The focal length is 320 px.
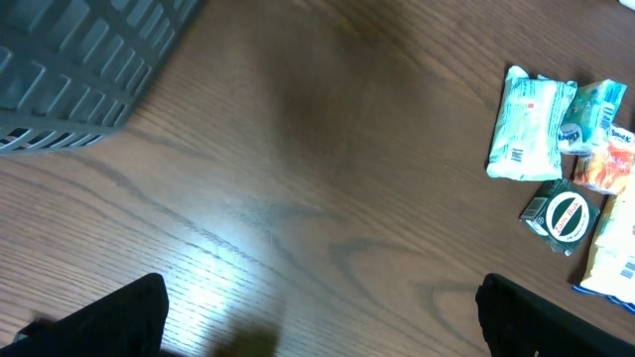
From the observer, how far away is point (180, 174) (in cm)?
31.7

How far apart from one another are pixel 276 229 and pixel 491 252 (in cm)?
24.7

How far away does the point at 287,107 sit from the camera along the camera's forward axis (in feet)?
1.087

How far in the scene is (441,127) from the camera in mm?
357

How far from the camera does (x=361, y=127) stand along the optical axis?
34.3cm

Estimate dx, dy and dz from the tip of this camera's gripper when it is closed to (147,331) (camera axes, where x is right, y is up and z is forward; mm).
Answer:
(-47, -9, -7)

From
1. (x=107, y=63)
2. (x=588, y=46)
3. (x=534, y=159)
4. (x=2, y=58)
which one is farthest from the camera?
(x=588, y=46)

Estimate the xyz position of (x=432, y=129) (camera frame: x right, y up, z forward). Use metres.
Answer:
(0.124, 0.055, 0.355)

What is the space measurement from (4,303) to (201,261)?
0.590 feet

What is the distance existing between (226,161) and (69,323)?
0.869ft

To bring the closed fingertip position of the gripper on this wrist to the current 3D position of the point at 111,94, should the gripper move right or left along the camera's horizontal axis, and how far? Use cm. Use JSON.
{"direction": "left", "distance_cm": 15.2}

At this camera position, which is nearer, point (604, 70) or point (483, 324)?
point (483, 324)

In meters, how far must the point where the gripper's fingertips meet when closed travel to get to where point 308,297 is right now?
0.260

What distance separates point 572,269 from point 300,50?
41.0 cm

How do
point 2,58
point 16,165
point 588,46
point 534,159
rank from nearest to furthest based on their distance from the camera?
point 2,58 → point 16,165 → point 534,159 → point 588,46

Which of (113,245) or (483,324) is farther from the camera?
(113,245)

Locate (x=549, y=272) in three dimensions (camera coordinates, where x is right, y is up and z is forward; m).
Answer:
(0.273, -0.111, 0.380)

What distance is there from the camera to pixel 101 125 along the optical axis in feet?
0.830

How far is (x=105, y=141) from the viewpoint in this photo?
307 millimetres

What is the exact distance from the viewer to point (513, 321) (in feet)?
0.249

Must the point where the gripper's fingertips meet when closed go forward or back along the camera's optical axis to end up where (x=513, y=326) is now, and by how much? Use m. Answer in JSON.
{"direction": "back", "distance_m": 0.020}

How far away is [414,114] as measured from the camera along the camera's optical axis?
35.2 cm

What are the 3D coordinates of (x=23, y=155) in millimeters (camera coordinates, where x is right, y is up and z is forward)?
(-275, 22, 296)

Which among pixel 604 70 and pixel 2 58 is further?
pixel 604 70

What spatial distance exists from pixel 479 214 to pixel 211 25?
352mm

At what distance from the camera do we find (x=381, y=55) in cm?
34.5

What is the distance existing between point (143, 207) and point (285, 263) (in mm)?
150
